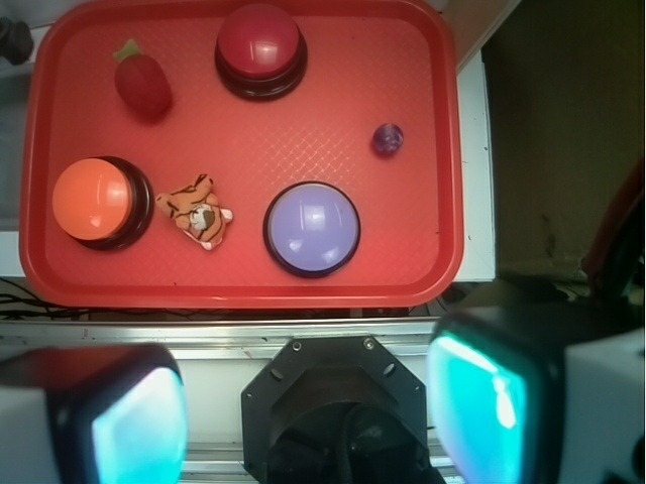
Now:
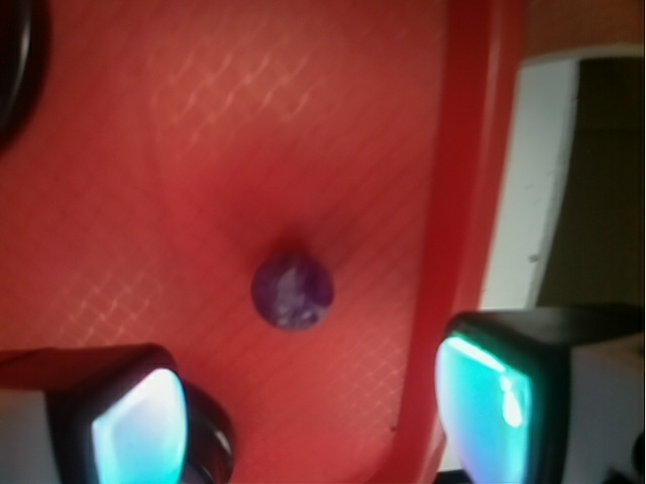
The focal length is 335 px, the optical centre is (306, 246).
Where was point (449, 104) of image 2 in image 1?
[442, 88]
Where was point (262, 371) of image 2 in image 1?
[378, 195]
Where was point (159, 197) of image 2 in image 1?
[341, 119]
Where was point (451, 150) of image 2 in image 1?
[446, 102]
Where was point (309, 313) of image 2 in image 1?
[403, 140]
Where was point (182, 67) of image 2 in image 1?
[351, 78]
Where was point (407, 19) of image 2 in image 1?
[424, 65]
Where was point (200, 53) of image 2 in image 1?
[357, 74]
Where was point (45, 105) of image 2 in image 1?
[303, 87]
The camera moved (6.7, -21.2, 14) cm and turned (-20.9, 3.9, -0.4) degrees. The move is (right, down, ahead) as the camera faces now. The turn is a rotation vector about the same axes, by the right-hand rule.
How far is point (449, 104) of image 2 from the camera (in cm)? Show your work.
Match in image 1: (442, 88)
Lens distortion: small
Without the rotation = (442, 88) rotated by (20.9, -3.9, 0.4) degrees = (454, -92)
Parallax in y = -92 − 104 = -196 px
Pixels from centre = -92 − 246 = -338 px
Depth = (focal length × move down − pixels from centre × move ahead) ÷ parallax = (335 × (-21.2) − (-338) × 14) ÷ (-196) = (-7102 − (-4732)) ÷ (-196) = -2370 ÷ (-196) = 12.1 cm
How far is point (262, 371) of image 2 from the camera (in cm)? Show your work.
Match in image 1: (378, 195)
Lens distortion: small
Without the rotation = (378, 195) rotated by (20.9, -3.9, 0.4) degrees = (363, 58)
Parallax in y = 58 − 371 = -313 px
Pixels from centre = 58 − 246 = -188 px
Depth = (focal length × move down − pixels from centre × move ahead) ÷ parallax = (335 × (-21.2) − (-188) × 14) ÷ (-313) = (-7102 − (-2632)) ÷ (-313) = -4470 ÷ (-313) = 14.3 cm
